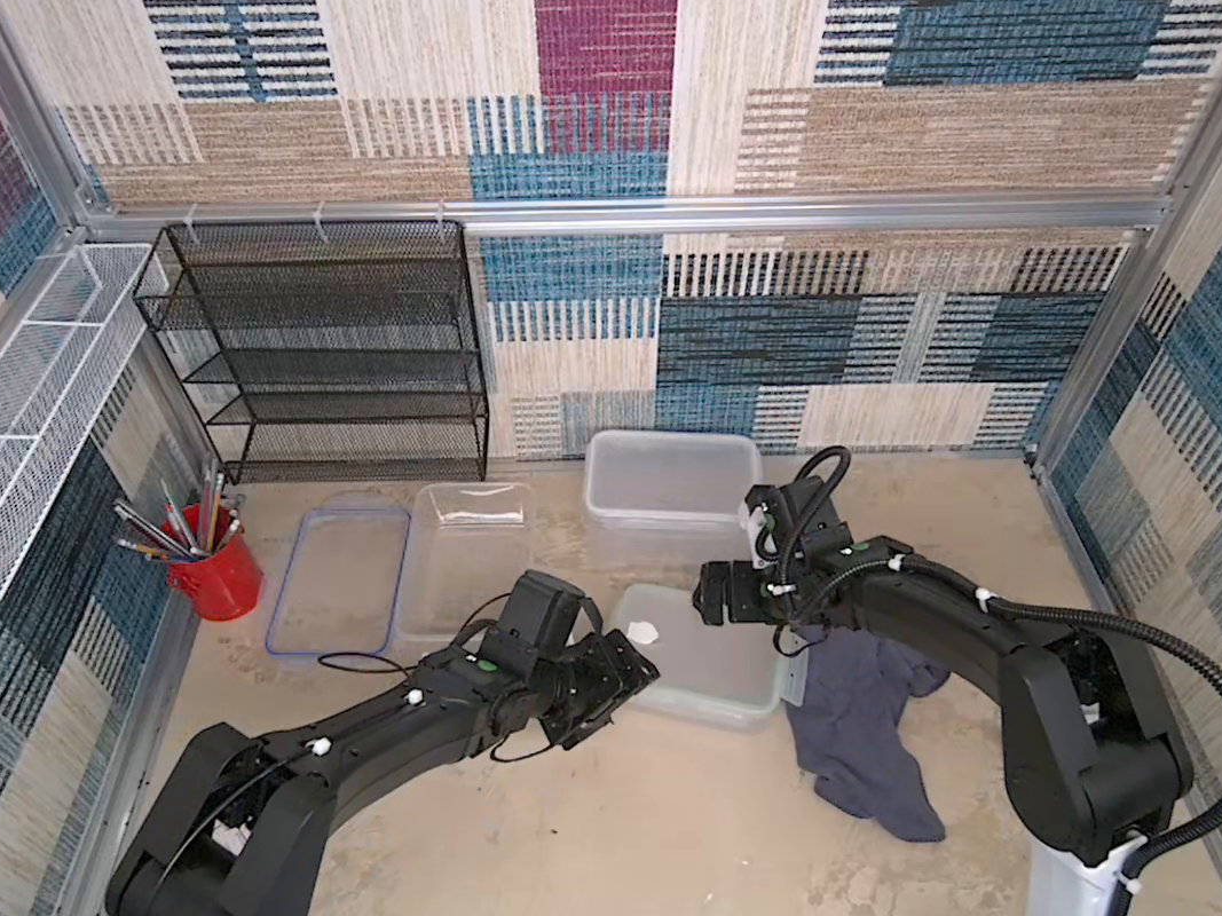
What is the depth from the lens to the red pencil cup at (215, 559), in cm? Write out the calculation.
Edge pixels: (209, 499), (221, 619)
Physical size ~ 15.3 cm
Apparent size = sqrt((221 - 209)**2 + (619 - 499)**2) = 121 px
Focal length ~ 870 px
Depth = focal length * physical size / apparent size = 870 * 15.3 / 121 = 110.0 cm
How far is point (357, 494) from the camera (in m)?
1.204
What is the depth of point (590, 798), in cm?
92.6
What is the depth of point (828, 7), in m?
0.807
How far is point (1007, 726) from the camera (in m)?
0.551
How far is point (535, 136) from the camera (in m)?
0.902
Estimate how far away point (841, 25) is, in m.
0.821
